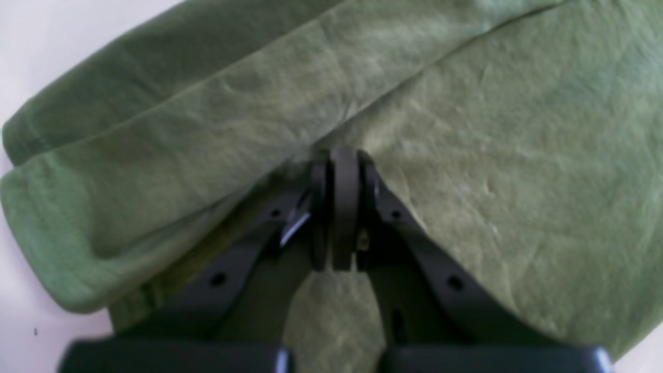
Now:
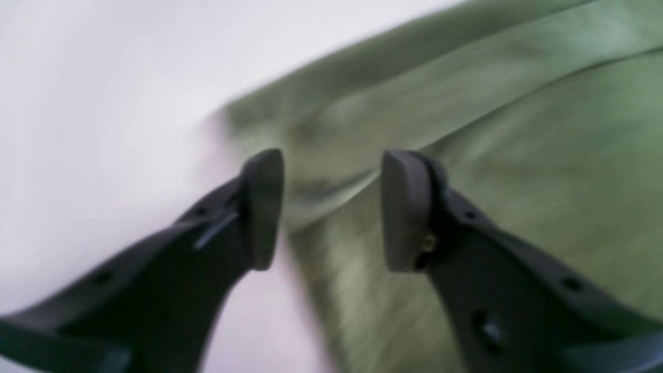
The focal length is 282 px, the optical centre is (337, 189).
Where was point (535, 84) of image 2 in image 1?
[441, 59]
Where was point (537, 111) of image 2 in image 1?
[446, 93]
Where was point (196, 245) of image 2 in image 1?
on the gripper
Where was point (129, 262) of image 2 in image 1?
on the gripper
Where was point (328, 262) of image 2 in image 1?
hidden
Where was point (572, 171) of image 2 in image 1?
[491, 166]
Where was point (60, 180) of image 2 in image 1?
out of view
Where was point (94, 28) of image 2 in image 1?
out of view
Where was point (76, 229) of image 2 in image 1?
out of view
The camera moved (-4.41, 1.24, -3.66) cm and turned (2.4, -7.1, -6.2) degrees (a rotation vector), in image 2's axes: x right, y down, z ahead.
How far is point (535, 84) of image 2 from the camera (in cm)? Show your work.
Same point in image 1: (441, 59)
Lens distortion: small
With the camera's turn undone = (441, 59) rotated by (-2.4, 7.1, 6.2) degrees = (494, 80)
Disparity in x = 494 − 535 = -41 px
Pixels from centre = 494 − 337 = 157 px
Depth = (focal length × move right − pixels from centre × move ahead) / disparity = (282 × (-4.41) − 157 × (-3.66)) / (-41) = (-1243.62 − (-574.62)) / (-41) = -669 / (-41) = 16.3 cm
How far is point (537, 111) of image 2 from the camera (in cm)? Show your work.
Same point in image 1: (446, 93)
Lens distortion: small
With the camera's turn undone = (446, 93) rotated by (-2.4, 7.1, 6.2) degrees = (496, 115)
Disparity in x = 496 − 537 = -41 px
Pixels from centre = 496 − 337 = 159 px
Depth = (focal length × move right − pixels from centre × move ahead) / disparity = (282 × (-4.41) − 159 × (-3.66)) / (-41) = (-1243.62 − (-581.94)) / (-41) = -661.68 / (-41) = 16.1 cm
